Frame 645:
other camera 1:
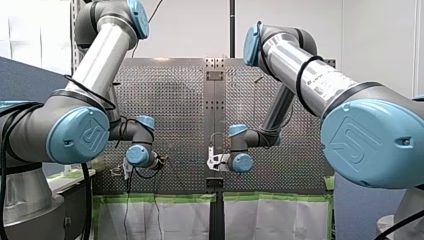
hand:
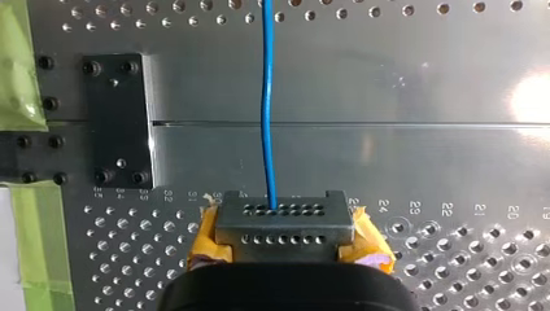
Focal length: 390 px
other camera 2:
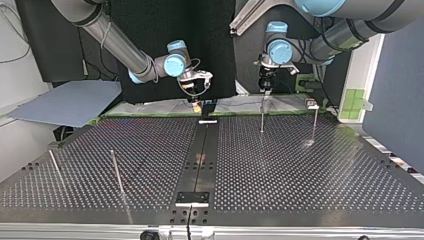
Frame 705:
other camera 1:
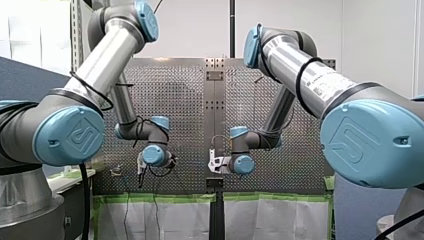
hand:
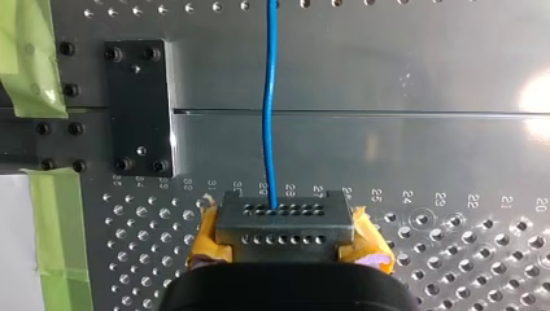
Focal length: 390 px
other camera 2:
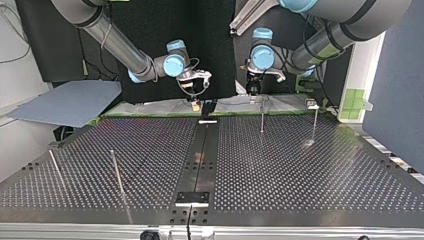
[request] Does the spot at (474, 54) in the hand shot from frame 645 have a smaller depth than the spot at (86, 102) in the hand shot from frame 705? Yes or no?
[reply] yes
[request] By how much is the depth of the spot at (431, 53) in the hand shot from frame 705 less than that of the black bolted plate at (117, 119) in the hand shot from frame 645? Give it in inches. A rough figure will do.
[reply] 2
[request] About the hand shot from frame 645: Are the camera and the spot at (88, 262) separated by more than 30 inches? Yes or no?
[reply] no
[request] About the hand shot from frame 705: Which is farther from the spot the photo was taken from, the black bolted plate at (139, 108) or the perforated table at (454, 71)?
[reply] black bolted plate
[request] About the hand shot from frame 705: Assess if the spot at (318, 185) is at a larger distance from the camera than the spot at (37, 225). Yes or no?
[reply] no
